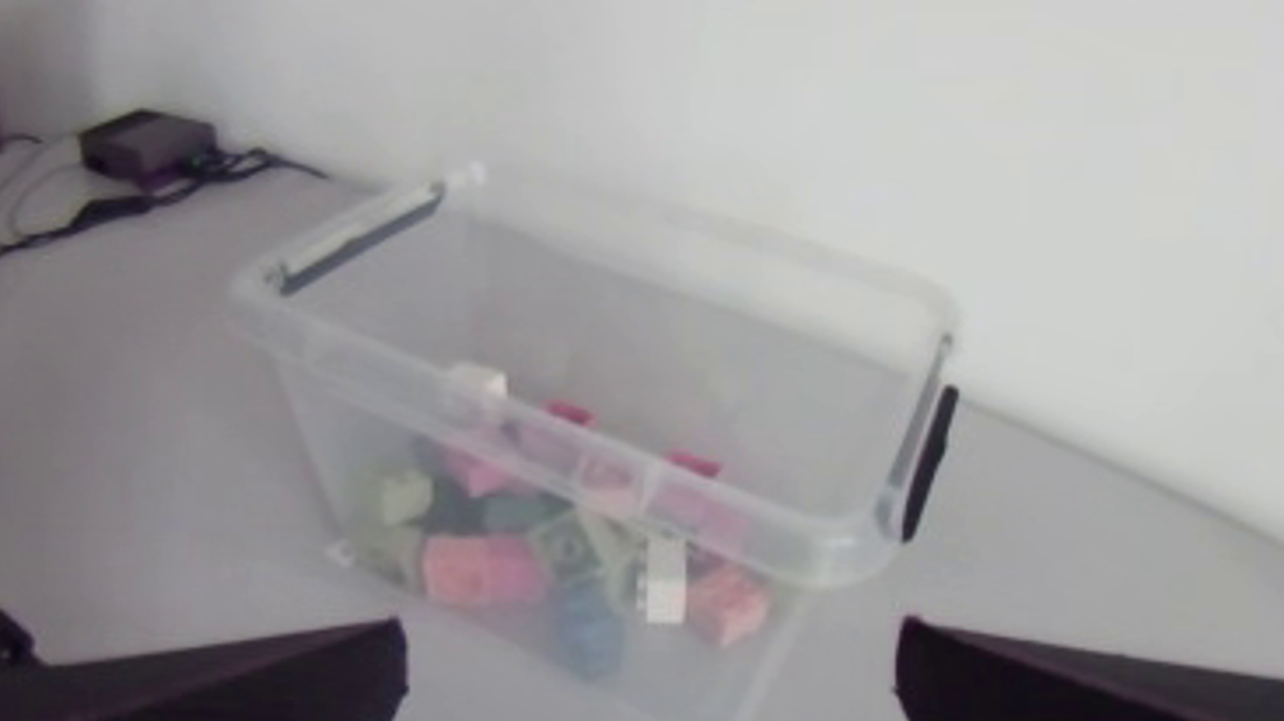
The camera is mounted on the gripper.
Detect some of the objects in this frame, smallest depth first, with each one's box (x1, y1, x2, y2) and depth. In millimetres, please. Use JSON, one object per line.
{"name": "pink toy block", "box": [577, 458, 640, 518], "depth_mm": 240}
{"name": "pink toy block", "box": [689, 564, 770, 648], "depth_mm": 267}
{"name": "white toy block", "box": [640, 539, 689, 623], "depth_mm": 274}
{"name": "pink toy block", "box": [444, 448, 514, 497], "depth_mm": 289}
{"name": "green toy block", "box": [528, 511, 605, 584], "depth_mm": 293}
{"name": "green toy block", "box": [479, 494, 567, 532], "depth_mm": 299}
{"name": "pink toy block", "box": [483, 536, 549, 606], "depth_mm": 332}
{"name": "blue toy block", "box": [553, 581, 626, 679], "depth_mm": 336}
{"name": "green toy block", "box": [371, 469, 434, 525], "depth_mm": 338}
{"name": "pink toy block", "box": [420, 536, 493, 609], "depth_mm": 361}
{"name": "green toy block", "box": [350, 522, 423, 592], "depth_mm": 381}

